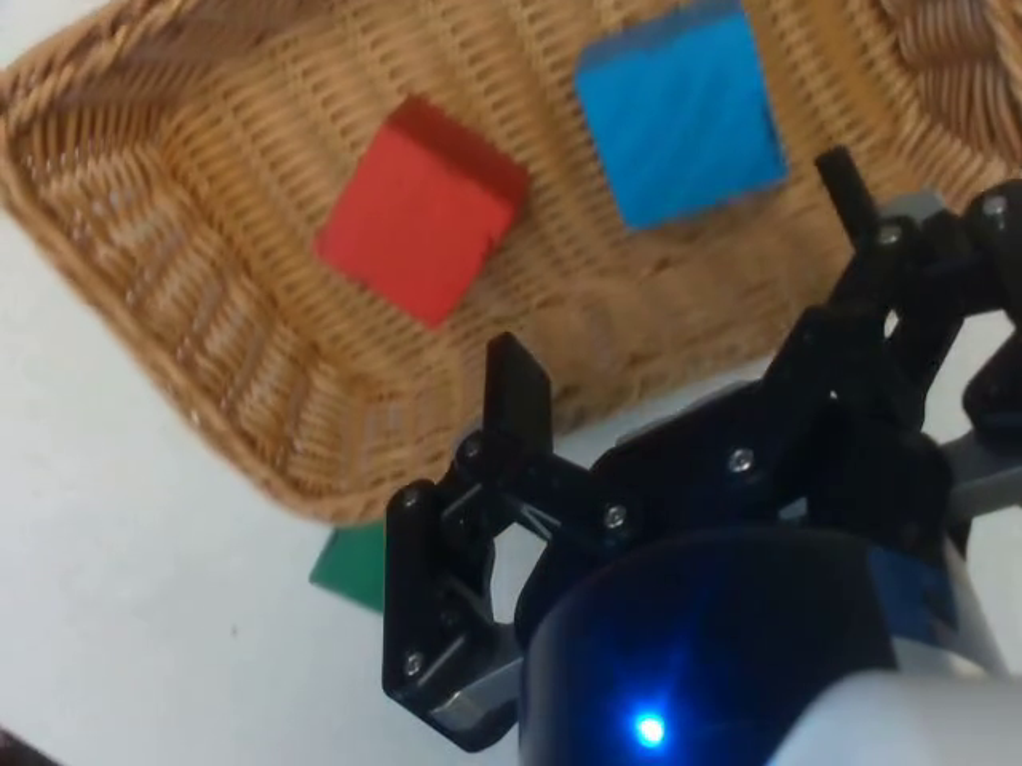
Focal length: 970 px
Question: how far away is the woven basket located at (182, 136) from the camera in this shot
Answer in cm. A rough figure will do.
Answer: The distance from the camera to the woven basket located at (182, 136) is 35 cm.

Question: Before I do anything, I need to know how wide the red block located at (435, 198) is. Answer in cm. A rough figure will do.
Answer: The red block located at (435, 198) is roughly 5 cm across.

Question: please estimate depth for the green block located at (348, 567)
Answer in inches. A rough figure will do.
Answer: From where the picture was taken, the green block located at (348, 567) is about 15 in away.

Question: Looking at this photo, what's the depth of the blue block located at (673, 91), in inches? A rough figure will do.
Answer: The camera is separated from the blue block located at (673, 91) by 10 in.

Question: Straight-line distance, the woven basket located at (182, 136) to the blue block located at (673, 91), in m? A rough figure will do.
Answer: A straight line from the woven basket located at (182, 136) to the blue block located at (673, 91) would be 0.18 m long.

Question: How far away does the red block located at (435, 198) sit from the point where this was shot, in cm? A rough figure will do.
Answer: In camera coordinates, the red block located at (435, 198) has a depth of 29 cm.

